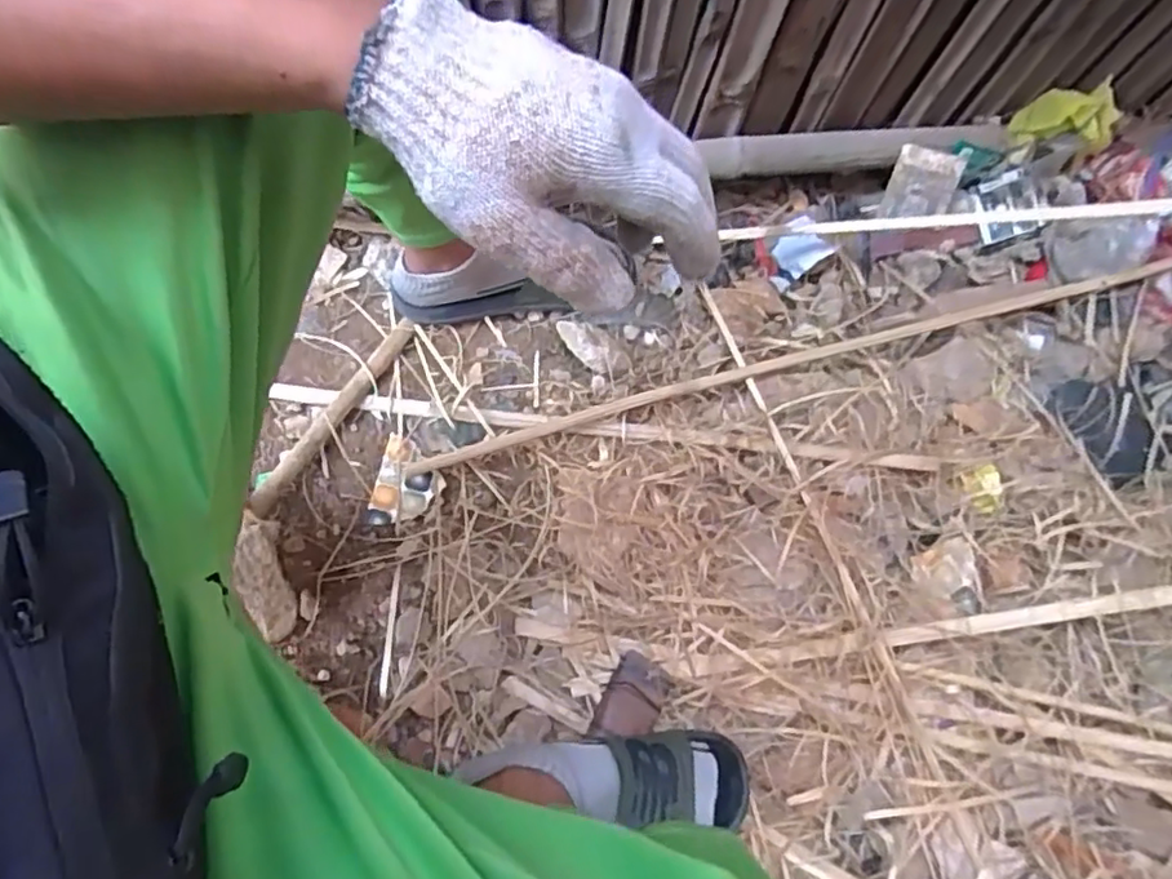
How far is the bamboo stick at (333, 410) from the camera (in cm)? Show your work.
Endpoints: (411, 325), (251, 515)
Actual size ≈ 27.7 cm
Size in pixels = √((411 − 251)² + (515 − 325)²) = 248 px
Focal length ≈ 750 px
Depth = focal length × actual size / size in pixels = 750 × 27.7 / 248 = 83.8 cm
